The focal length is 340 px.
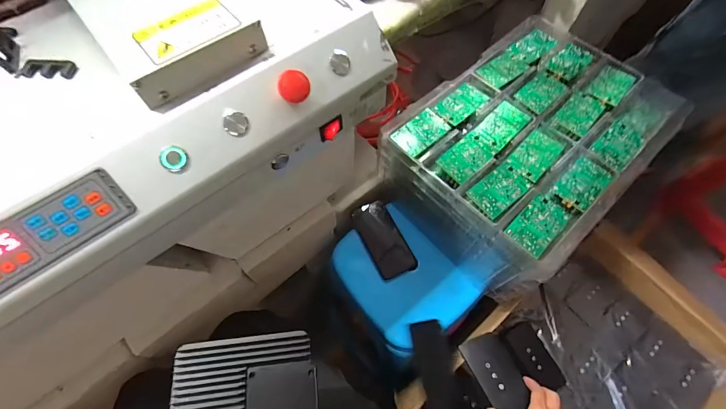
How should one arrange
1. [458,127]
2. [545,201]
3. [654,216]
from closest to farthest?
[545,201], [458,127], [654,216]

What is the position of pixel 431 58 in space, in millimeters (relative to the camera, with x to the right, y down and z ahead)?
(233, -499, 1166)

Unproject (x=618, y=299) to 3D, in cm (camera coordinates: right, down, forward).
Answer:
(59.5, 22.0, 79.7)

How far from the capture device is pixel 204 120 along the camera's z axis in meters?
0.300

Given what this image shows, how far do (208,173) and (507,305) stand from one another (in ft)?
2.041

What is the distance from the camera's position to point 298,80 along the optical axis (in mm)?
307

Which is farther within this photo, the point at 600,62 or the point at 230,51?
the point at 600,62

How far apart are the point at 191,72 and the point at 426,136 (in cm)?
41.0

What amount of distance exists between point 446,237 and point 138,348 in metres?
0.551

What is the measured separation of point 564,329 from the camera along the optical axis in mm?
747

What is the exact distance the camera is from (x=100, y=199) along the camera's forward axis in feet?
0.886

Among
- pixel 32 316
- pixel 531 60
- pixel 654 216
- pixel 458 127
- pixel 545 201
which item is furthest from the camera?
pixel 654 216

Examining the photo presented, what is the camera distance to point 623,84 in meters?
0.648

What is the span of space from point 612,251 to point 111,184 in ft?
3.064

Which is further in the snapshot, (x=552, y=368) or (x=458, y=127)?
(x=552, y=368)

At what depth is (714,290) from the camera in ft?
3.586

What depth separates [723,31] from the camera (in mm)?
573

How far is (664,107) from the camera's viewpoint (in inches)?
24.70

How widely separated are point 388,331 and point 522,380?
0.768 ft

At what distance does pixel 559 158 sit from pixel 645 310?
460 millimetres

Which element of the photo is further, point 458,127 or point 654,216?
point 654,216

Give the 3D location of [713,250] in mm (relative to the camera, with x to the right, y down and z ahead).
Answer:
(1091, 143, 1066)

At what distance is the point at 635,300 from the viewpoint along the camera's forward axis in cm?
77.3
